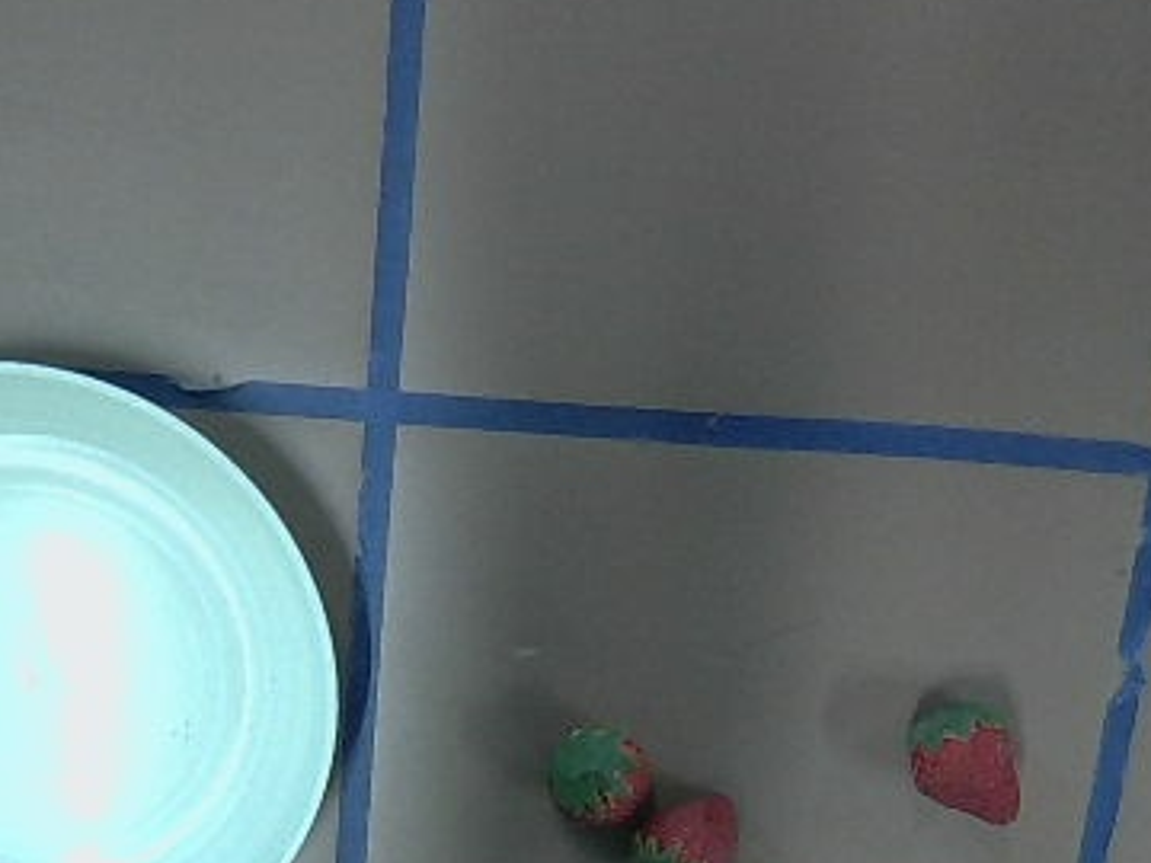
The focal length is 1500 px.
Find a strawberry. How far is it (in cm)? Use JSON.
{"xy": [963, 755], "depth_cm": 44.2}
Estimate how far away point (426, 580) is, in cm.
46.1
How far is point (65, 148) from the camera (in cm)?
43.4
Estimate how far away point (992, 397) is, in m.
0.445
